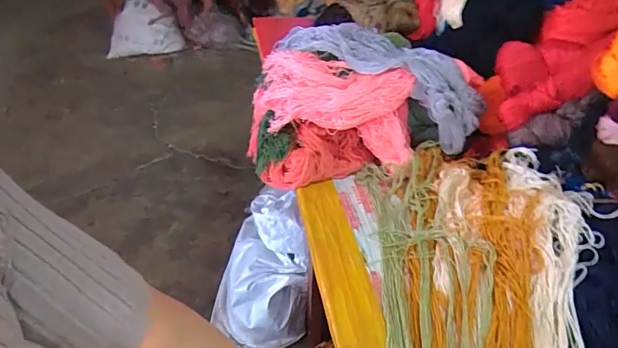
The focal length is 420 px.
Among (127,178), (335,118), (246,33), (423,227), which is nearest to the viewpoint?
(423,227)

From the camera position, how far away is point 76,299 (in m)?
0.267

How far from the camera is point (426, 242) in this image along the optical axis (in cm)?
59.2

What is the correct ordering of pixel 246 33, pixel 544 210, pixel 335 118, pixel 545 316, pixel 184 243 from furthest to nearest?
1. pixel 246 33
2. pixel 184 243
3. pixel 335 118
4. pixel 544 210
5. pixel 545 316

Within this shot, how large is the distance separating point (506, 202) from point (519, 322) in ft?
0.550

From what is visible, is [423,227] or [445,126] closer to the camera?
[423,227]

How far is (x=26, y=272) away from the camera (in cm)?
24.2

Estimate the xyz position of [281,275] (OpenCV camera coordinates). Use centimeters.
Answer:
(-6.6, 24.4, 103.4)

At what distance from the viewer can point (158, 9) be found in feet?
7.363

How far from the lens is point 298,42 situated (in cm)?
80.0

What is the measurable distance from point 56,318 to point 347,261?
0.379 meters

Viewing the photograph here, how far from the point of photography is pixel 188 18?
2.423m

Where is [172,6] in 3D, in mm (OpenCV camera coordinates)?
(-783, -970, 2472)

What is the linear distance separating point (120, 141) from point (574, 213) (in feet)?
5.980

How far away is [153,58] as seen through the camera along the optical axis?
2302 millimetres

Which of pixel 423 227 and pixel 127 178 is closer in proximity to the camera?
pixel 423 227

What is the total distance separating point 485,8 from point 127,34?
6.707ft

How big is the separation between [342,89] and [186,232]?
89.6 centimetres

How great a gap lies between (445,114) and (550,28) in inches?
7.87

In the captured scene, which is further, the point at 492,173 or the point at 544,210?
the point at 492,173

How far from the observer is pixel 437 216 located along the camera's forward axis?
2.024 feet

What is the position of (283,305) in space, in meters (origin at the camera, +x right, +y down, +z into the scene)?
(-0.060, 0.316, 1.027)

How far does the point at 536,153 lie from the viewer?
0.633 m
